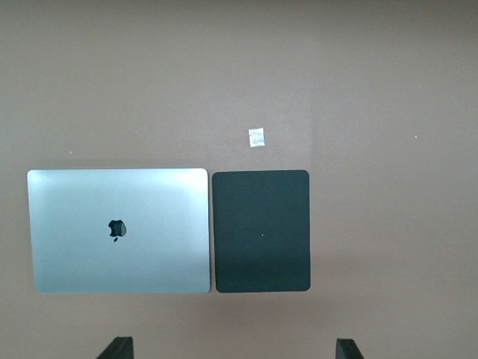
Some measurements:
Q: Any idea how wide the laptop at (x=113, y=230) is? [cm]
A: 20.8 centimetres
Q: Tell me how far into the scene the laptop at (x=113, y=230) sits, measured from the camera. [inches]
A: I'd estimate 22.6 inches.
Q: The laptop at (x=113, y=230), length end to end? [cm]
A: Roughly 30.3 centimetres at its longest.
